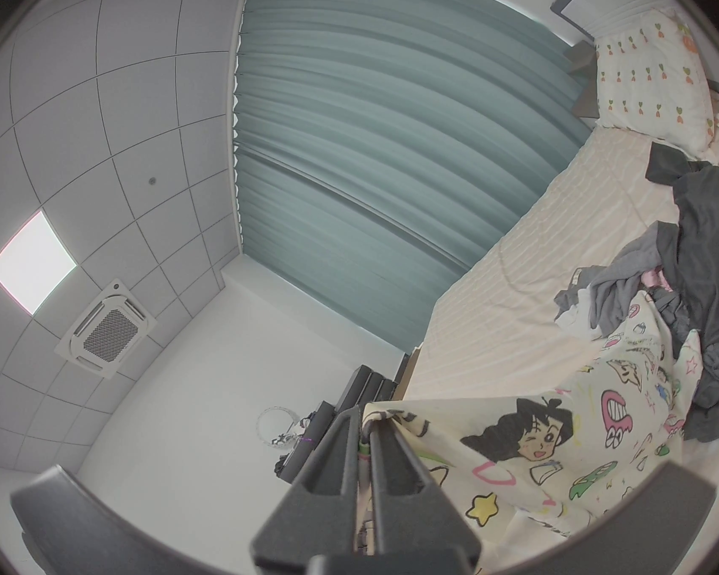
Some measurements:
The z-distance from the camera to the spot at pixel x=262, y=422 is 2.3 m.
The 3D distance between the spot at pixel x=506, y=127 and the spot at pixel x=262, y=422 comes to 3.6 m.
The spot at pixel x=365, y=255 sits 2.1 m from the camera.
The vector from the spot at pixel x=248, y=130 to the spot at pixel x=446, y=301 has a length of 2.3 m.
